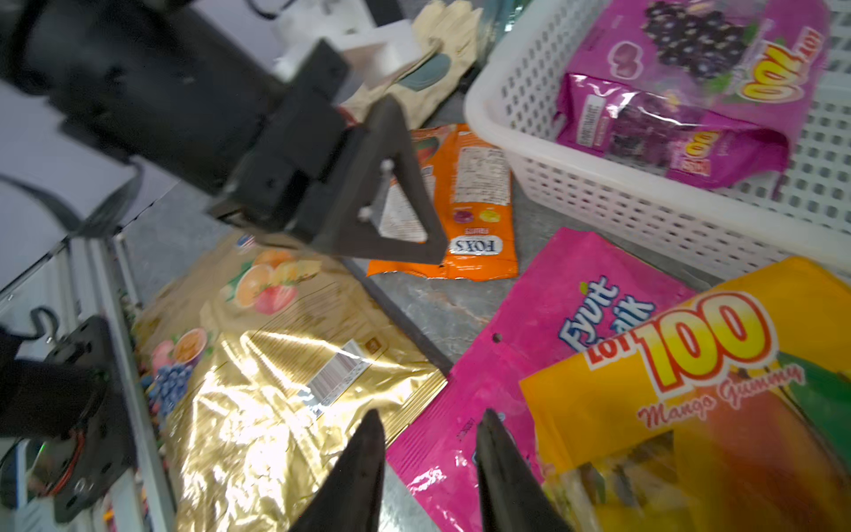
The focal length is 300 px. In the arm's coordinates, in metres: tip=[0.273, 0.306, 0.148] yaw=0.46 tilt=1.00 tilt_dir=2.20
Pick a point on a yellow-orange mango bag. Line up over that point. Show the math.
Yellow-orange mango bag: pixel (691, 392)
Going straight down, the gripper lands at: (474, 437)
Offset right in the image ≈ 0.097 m
Offset up in the image ≈ 0.013 m
Image right, in the arm's axes = (cos(yaw), sin(yaw)) = (cos(0.46), sin(0.46)) = (0.896, 0.444)
Image up, in the arm's axes = (-sin(yaw), cos(yaw)) = (-0.444, 0.896)
Move = offset right × image right + offset up × image up = 0.097 × (0.896, 0.444) + 0.013 × (-0.444, 0.896) = (0.081, 0.055) m
Target = tip + move = (0.273, 0.306) + (0.081, 0.055) = (0.354, 0.361) m
Length of the move = √(0.081² + 0.055²) = 0.098 m
Lined up before the move (within 0.02 m)? 0.098 ≥ 0.02, so no
